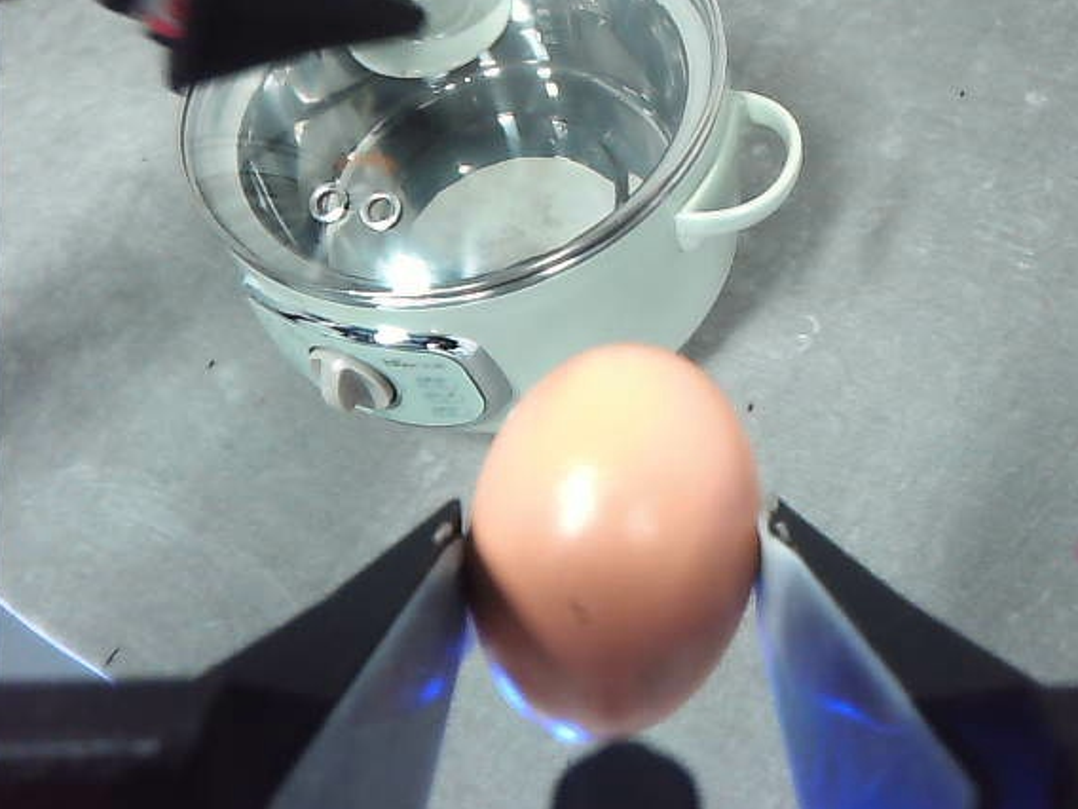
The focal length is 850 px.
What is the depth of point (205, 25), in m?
0.304
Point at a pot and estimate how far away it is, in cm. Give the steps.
Pixel: (619, 302)
Opposite edges: (240, 273), (724, 31)
Size in the image = sqrt((724 - 240)^2 + (273 - 31)^2) = 541 px
Physical size: about 22.6 cm
Depth = focal length * physical size / size in the image = 850 * 22.6 / 541 = 35.5 cm
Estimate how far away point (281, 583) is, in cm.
41.7
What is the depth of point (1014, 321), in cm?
43.5
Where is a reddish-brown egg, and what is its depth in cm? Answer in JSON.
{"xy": [615, 540], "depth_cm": 10.6}
